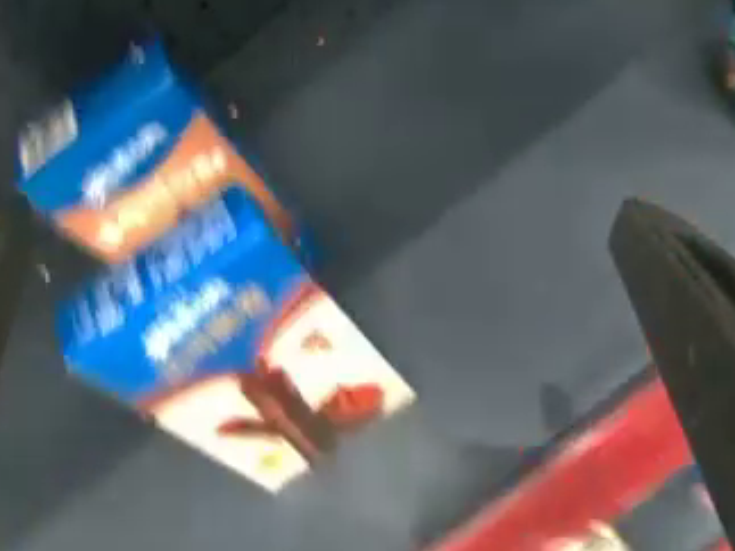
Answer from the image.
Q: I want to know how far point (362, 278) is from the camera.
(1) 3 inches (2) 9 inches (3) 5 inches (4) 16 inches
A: (4) 16 inches
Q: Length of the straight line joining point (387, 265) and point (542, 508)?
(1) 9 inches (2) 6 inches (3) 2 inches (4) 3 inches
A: (2) 6 inches
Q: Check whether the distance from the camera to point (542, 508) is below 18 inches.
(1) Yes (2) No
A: (1) Yes
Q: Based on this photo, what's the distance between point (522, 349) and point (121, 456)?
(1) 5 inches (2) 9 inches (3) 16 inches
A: (2) 9 inches
